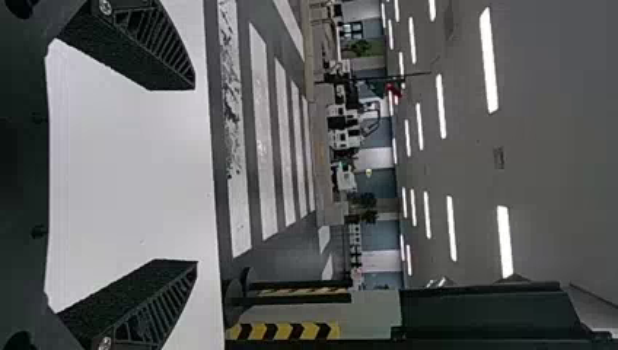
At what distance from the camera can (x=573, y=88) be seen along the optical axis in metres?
2.44

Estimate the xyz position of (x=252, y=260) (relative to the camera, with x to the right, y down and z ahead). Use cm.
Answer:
(-55.4, 78.6, 286.8)

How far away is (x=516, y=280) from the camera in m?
1.64

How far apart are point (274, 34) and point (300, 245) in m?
3.10

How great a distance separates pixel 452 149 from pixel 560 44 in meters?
3.34

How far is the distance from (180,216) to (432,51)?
7.24 metres

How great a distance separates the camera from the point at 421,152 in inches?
342.69

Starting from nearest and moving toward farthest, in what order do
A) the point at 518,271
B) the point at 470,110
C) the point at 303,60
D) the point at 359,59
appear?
the point at 518,271, the point at 470,110, the point at 303,60, the point at 359,59

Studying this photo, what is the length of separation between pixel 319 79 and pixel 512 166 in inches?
176.43

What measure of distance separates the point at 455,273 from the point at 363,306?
14.127 ft

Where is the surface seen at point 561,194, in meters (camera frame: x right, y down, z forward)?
(2.111, 0.179, 2.672)

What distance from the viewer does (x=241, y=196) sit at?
106.97 inches

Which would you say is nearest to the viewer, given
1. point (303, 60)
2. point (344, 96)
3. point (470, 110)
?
point (470, 110)

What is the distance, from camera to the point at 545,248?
2.98m

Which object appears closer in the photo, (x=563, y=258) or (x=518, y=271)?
(x=563, y=258)

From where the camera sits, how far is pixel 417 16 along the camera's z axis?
7.80m

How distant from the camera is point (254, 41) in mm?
3360

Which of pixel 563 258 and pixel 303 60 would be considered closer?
pixel 563 258

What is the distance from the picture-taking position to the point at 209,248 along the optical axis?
0.59 meters

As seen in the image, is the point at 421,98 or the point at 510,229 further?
the point at 421,98

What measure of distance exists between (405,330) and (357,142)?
8.71 m

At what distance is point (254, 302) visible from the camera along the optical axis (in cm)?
226.6

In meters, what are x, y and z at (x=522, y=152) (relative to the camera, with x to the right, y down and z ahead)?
(2.178, -0.222, 3.284)
